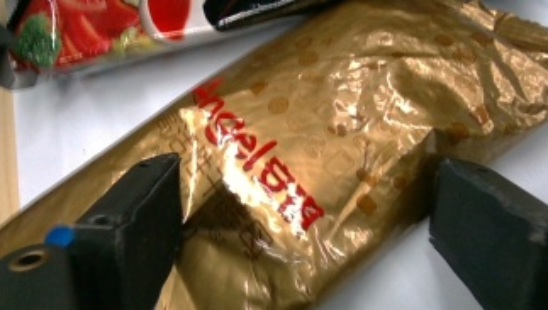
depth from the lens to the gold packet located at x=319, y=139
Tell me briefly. Estimated at 0.099 m.
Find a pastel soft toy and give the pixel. The camera can't see the pastel soft toy from here.
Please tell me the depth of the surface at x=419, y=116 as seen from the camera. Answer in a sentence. The camera is 0.095 m from the surface at x=419, y=116.
